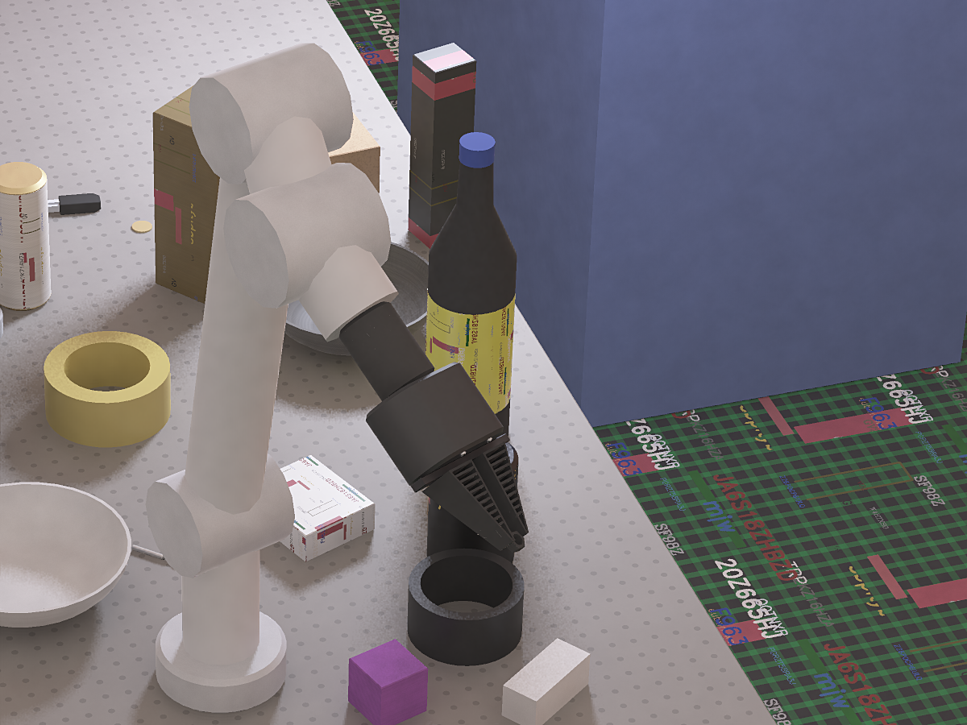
<question>Estimate the distance from the camera to the spot at (125, 475). Answer in cm. Just the number.</question>
<answer>334</answer>
<question>How far is the block at (388, 684) from me, looking through this camera (cm)? Just the number.</question>
<answer>305</answer>
<question>Quick one: depth of the nut at (516, 543) (cm)? Just the number.</question>
<answer>268</answer>
